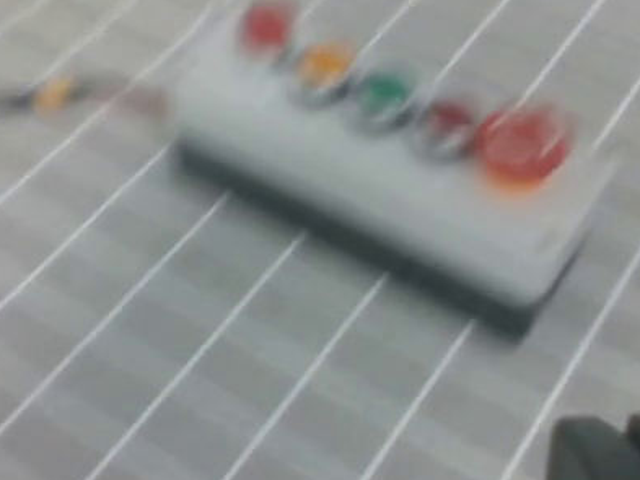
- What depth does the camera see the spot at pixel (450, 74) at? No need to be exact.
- 58 cm
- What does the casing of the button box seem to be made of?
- It seems to be made of plastic.
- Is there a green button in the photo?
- Yes, there is
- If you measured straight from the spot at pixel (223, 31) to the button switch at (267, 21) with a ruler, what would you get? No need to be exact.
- 3 cm
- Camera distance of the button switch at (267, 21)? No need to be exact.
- 47 cm
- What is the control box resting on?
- A grey surface with white lines
